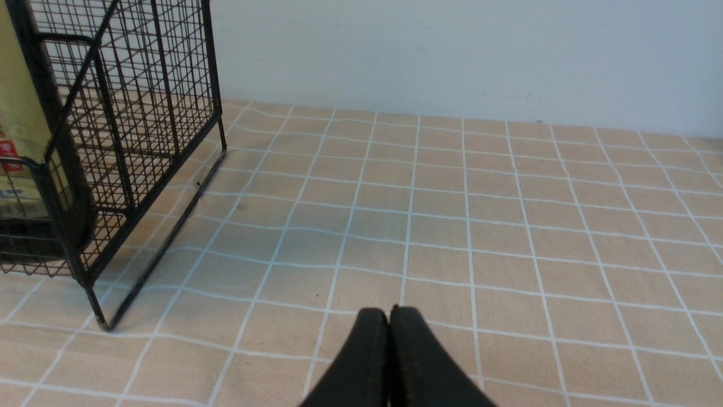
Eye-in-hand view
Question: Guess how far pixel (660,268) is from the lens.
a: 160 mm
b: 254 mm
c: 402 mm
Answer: c

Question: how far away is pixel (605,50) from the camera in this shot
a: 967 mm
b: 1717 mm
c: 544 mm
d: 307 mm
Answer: c

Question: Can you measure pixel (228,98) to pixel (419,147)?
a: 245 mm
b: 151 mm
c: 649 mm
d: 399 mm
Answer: a

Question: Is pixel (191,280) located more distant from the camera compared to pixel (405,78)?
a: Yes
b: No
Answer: b

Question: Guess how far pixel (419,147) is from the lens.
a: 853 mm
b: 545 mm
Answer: b

